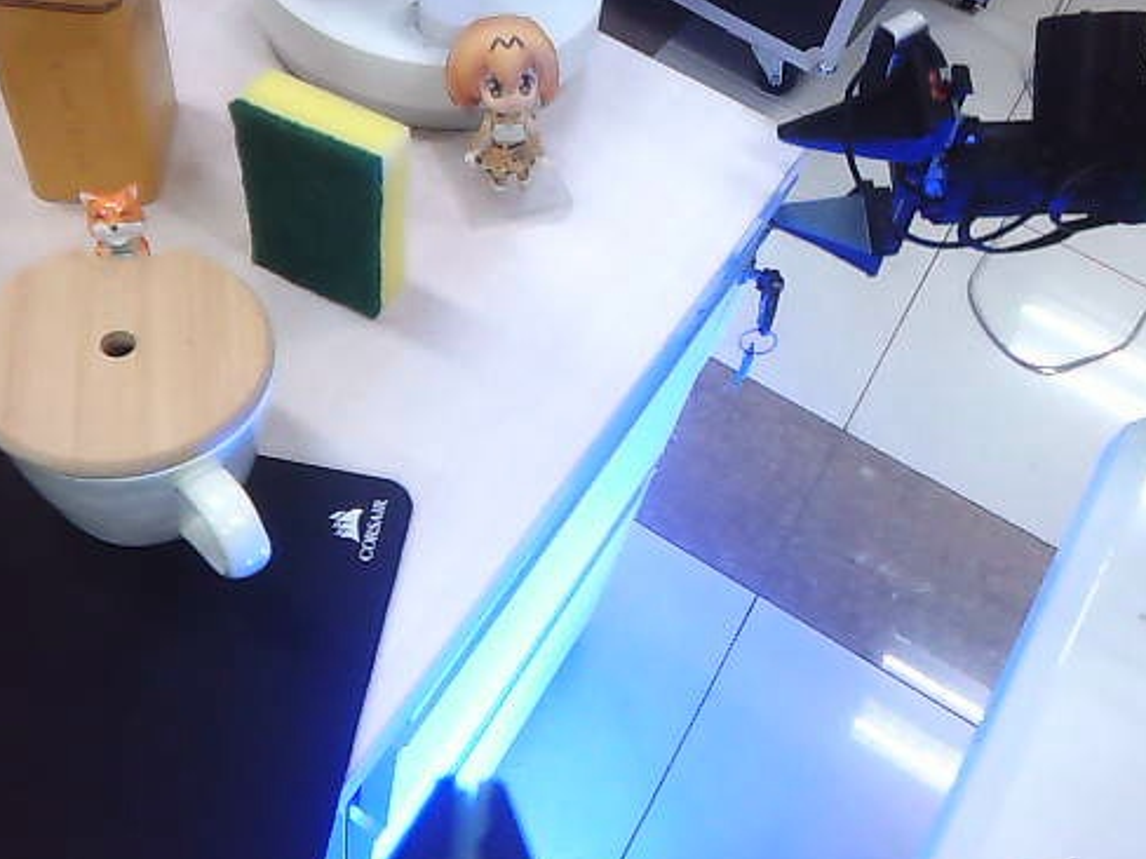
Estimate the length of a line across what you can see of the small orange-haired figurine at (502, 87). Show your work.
Real size ≈ 8.9 cm
Edges: (502, 15), (502, 188)
Apparent size = 188 − 15 = 173 px
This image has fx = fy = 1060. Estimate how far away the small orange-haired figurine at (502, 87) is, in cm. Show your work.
Depth = focal length × real size / apparent size = 1060 × 8.9 / 173 = 54.5 cm
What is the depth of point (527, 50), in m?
0.518
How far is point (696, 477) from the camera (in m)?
1.362
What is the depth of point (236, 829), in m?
0.373
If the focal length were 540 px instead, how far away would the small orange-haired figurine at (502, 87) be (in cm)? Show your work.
Depth = focal length × real size / apparent size = 540 × 8.9 / 173 = 27.8 cm
